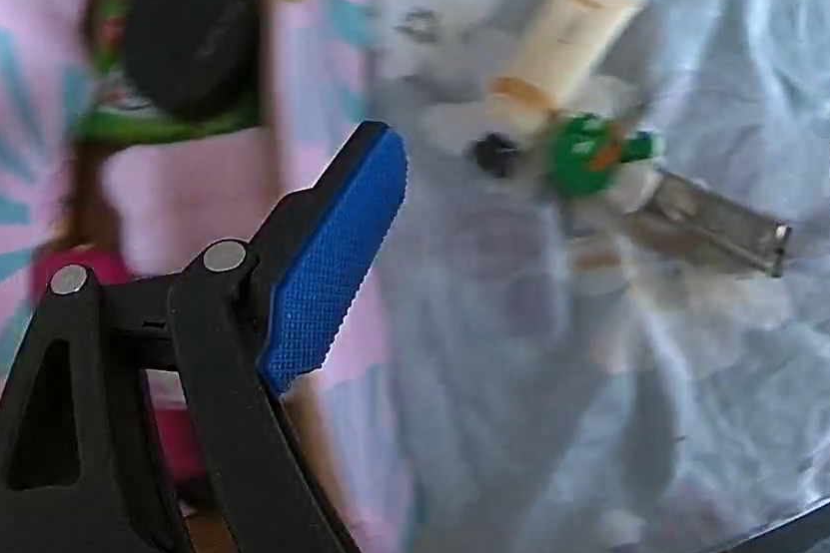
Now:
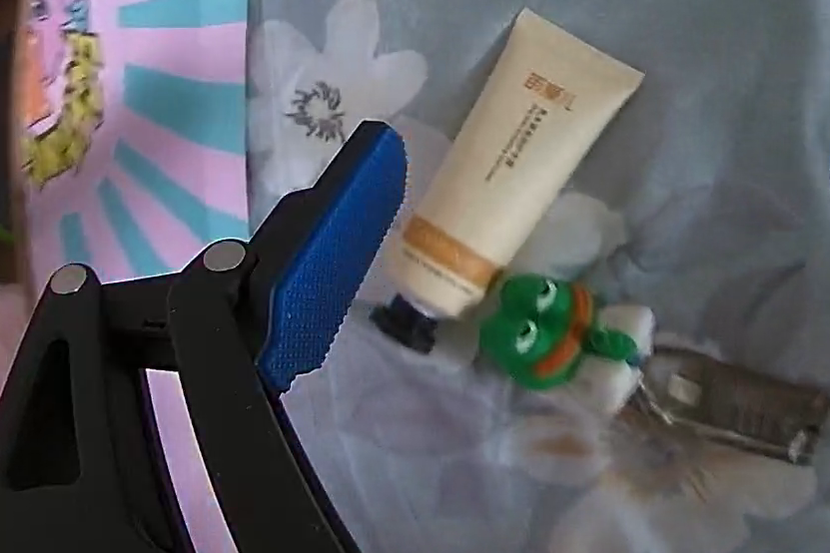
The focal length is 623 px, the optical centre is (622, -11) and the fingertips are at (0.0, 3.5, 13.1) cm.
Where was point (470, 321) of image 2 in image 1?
[538, 147]
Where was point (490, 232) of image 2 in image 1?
[553, 80]
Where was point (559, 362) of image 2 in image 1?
[603, 163]
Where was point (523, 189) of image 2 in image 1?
[573, 59]
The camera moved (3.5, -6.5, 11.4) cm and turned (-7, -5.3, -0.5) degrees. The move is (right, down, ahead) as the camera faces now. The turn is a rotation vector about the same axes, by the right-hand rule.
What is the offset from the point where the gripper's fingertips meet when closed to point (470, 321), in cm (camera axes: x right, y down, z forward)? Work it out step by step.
In image 1: (538, 147)
Lens distortion: too large to triangulate
Estimated depth ≈ 17.9 cm
Right of the camera ≈ -5.0 cm
Down from the camera ≈ 10.9 cm
From the fingertips = (right, down, depth) - fingertips = (-5.0, 10.9, 17.9) - (0.0, 3.5, 13.1) = (-5.0, 7.4, 4.8) cm
Would closing now pinch that exact spot? no
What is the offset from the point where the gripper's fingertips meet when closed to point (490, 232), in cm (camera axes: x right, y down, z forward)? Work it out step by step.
In image 1: (553, 80)
Lens distortion: significant, but it mostly cancels in the depth
Corrected for the turn = (553, 80) rotated by (7, 5.3, 0.5) degrees = (611, 3)
Parallax in y = 3 - 232 = -229 px
Pixels from centre = 3 - (-11) = 14 px
Depth = (focal length × move down - pixels from centre × move ahead) / parallax = (623 × (-6.5) - 14 × 11.4) / (-229) = (-4049.5 - 159.6) / (-229) = -4209.1 / (-229) = 18.4 cm
Right of the camera ≈ -4.2 cm
Down from the camera ≈ 7.7 cm
From the fingertips = (right, down, depth) - fingertips = (-4.2, 7.7, 18.4) - (0.0, 3.5, 13.1) = (-4.2, 4.2, 5.3) cm
Would closing now pinch that exact spot? no
